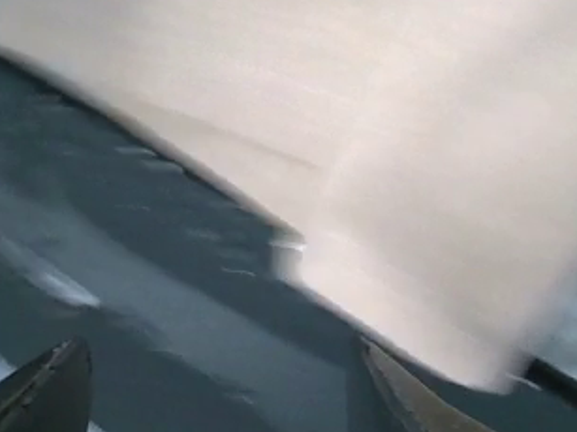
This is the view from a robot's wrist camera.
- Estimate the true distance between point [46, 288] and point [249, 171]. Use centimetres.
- 10 cm
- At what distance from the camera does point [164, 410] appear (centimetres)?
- 27 cm
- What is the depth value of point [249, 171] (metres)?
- 0.24 m
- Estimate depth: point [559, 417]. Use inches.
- 8 in
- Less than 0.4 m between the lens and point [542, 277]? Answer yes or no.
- yes
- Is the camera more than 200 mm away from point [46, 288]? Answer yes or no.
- yes
